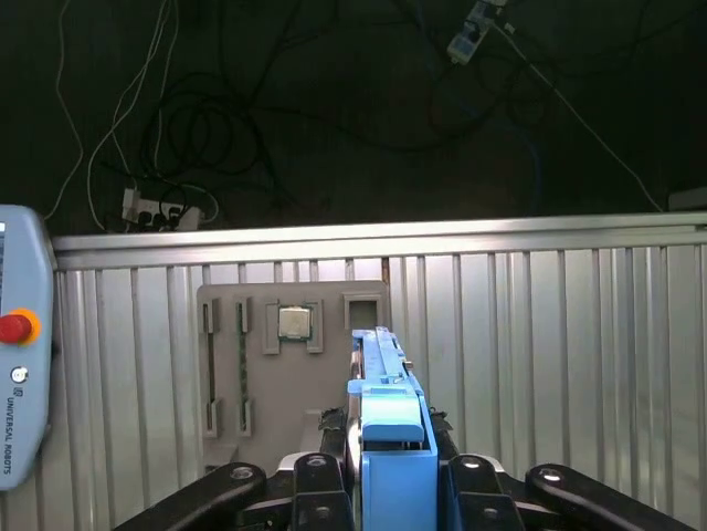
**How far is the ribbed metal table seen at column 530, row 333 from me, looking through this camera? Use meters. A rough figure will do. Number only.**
0.49

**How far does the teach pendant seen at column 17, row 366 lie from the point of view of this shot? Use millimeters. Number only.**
443

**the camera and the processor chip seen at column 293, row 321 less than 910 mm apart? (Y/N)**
Y.

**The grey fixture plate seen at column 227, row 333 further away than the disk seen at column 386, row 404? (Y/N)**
Y.

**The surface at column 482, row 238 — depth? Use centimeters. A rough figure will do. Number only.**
49

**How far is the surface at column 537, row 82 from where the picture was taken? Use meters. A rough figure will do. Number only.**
1.30

